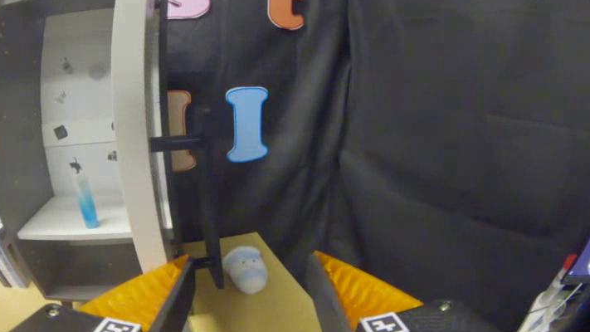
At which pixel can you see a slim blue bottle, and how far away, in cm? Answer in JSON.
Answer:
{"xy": [85, 202], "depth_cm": 40.4}

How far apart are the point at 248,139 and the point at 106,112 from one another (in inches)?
21.22

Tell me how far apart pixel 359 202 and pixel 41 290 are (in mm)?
1114

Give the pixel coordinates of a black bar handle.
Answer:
[209, 193]

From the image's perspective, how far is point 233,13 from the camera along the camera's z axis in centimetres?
82.9

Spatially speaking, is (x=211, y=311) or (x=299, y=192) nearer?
(x=211, y=311)

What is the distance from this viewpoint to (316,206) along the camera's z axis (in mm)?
1216

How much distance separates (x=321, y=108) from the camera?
107.9 cm

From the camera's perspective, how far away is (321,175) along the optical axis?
46.22 inches

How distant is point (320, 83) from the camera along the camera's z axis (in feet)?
3.38

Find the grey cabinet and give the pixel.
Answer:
(13,118)

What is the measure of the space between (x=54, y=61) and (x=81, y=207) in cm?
48.4

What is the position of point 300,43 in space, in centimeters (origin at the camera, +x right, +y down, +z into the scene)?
(3.9, -55.6, 98.7)

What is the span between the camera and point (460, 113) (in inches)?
28.82

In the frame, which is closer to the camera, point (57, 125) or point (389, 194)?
point (57, 125)

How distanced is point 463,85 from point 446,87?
0.216 ft

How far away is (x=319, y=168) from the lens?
116.0 cm

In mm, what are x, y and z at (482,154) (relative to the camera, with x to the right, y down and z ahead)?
(582, -29, 692)

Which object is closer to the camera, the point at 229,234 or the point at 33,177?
the point at 33,177

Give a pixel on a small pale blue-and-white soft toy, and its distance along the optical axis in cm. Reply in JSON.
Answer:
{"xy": [245, 269], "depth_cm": 71.4}

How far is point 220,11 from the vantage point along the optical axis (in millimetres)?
806
